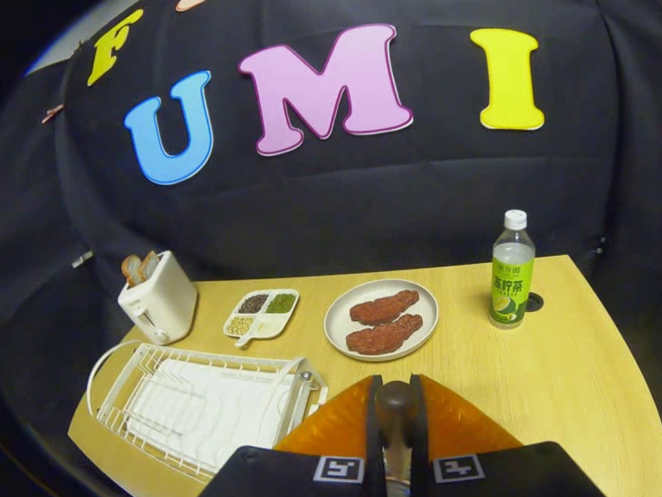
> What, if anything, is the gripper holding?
The gripper does not appear to be holding anything.
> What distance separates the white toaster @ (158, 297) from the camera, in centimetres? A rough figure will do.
approximately 56 cm
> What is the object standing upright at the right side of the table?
It is a plastic drink bottle with a white cap.
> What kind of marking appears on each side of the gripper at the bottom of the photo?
Black-and-white square markers
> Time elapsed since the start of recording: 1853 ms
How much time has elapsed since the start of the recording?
The time elapsed since the start of the recording is 1853 ms.
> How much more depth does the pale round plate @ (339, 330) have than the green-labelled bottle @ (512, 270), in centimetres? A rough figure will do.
approximately 16 cm
